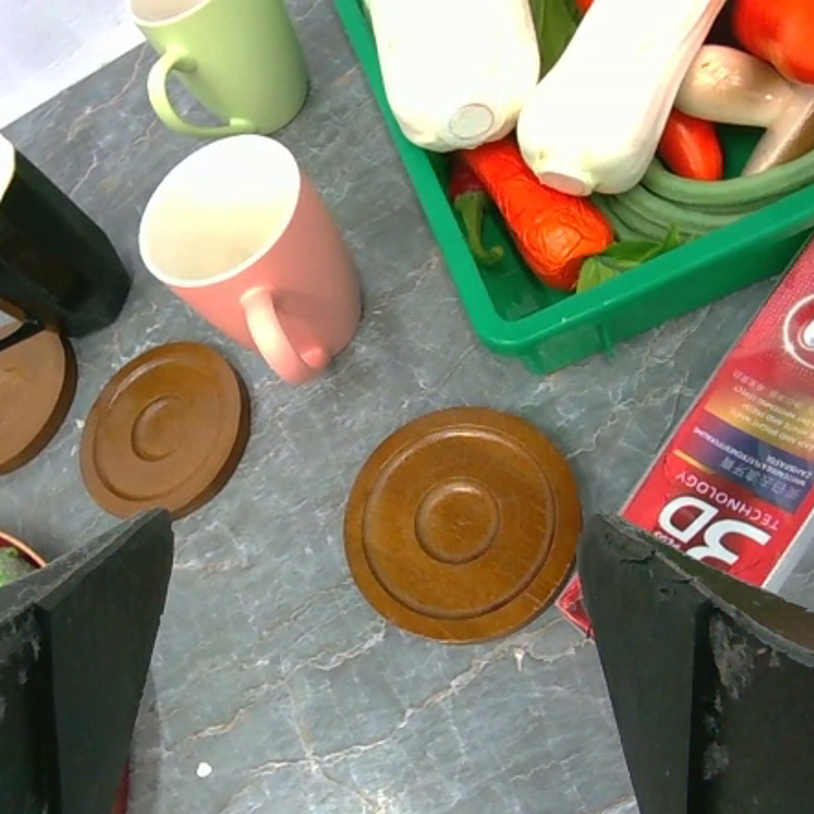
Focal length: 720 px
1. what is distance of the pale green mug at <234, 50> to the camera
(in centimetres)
~41.8 centimetres
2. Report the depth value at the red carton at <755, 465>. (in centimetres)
~26.1 centimetres
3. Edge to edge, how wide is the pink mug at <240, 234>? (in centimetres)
~7.5 centimetres
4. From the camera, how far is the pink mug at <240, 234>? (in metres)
~0.360 metres
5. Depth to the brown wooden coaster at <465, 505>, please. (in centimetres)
~33.0 centimetres
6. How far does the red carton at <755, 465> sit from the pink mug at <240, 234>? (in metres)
~0.256 metres
